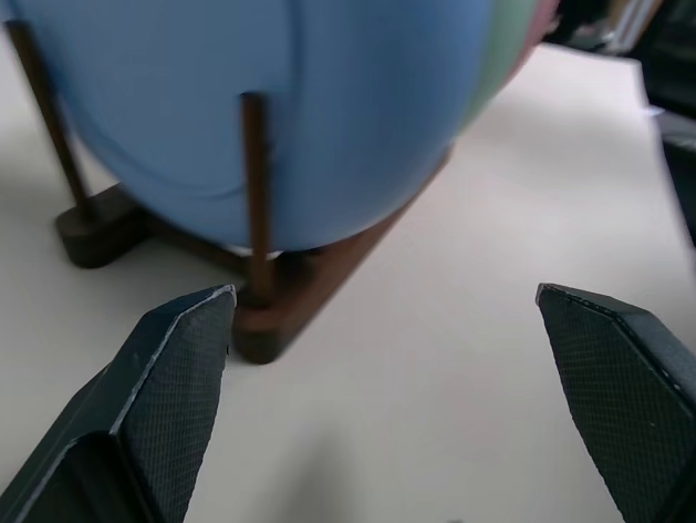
1. Tell me if the spot at pixel (183, 222) is nearer to the camera than 8.3 cm. Answer in JSON.
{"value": false}
2. Tell me if the spot at pixel (230, 304) is nearer to the camera than 7 cm. Answer in JSON.
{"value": false}
3. Tell me if the spot at pixel (572, 315) is nearer to the camera than 6.4 cm. Answer in JSON.
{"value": false}
4. Tell me if the spot at pixel (271, 41) is nearer to the camera than 20 cm. Answer in JSON.
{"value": true}
